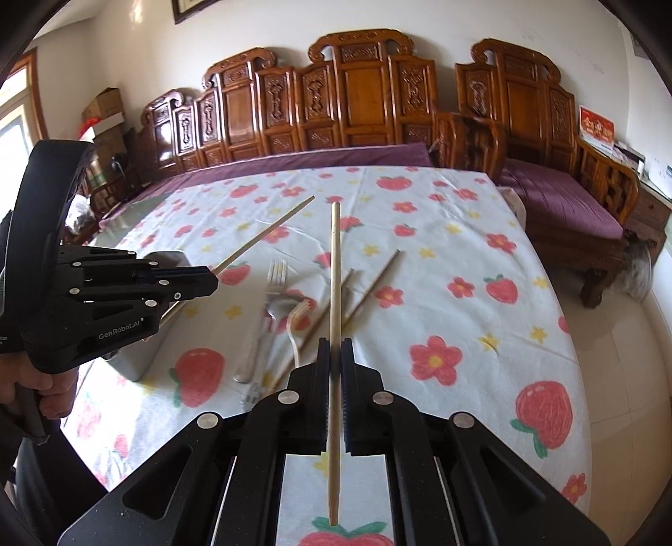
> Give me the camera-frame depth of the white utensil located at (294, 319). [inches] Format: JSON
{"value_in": 11.8}
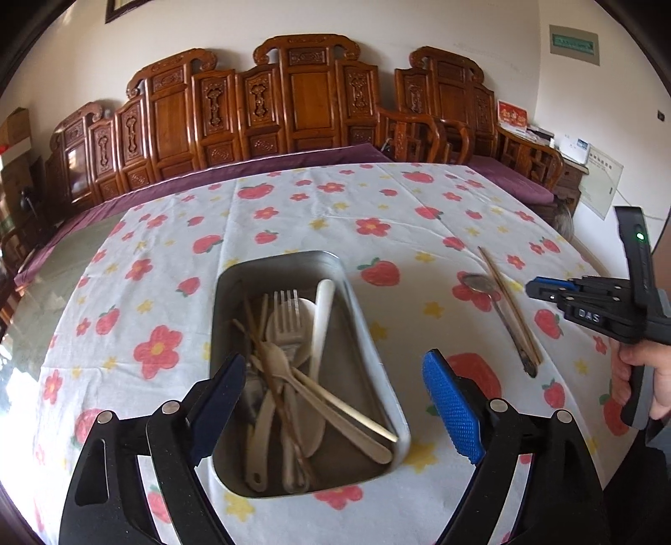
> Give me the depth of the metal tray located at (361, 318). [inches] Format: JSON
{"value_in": 7.7}
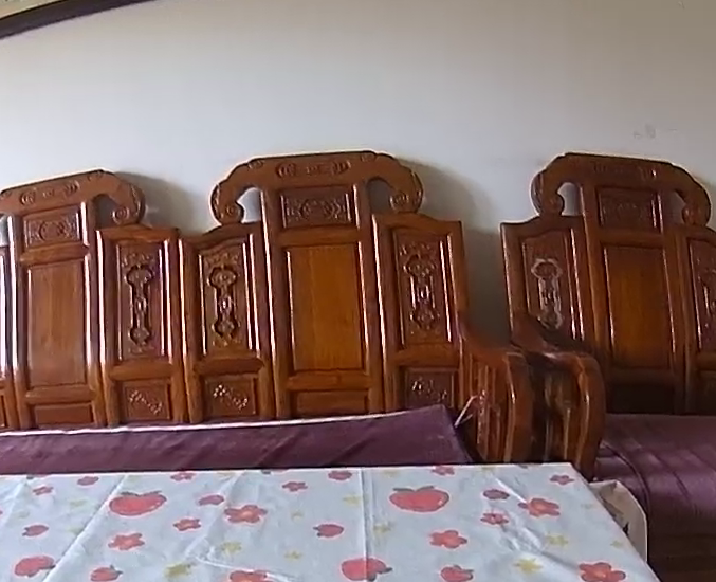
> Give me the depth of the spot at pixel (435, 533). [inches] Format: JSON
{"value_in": 28.5}
